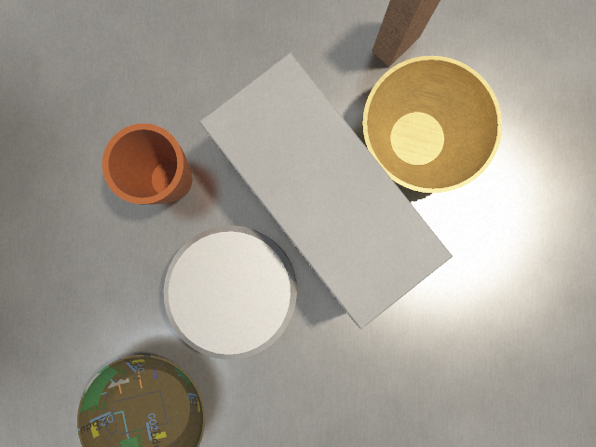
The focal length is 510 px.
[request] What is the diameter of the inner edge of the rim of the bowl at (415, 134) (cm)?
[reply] 8.2
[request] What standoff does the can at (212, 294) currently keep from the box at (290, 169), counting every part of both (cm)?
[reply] 0.8
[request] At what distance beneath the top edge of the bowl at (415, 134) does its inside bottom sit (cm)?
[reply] 4.0
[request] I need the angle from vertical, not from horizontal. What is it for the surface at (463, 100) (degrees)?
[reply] 30
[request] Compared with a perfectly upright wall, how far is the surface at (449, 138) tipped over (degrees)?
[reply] 41
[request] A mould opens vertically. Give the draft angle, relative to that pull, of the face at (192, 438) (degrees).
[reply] 32
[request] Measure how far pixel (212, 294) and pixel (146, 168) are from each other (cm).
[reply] 9.9
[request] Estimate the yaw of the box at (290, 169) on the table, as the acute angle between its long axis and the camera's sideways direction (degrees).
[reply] 52
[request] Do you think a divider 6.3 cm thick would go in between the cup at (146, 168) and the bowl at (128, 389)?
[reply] Yes
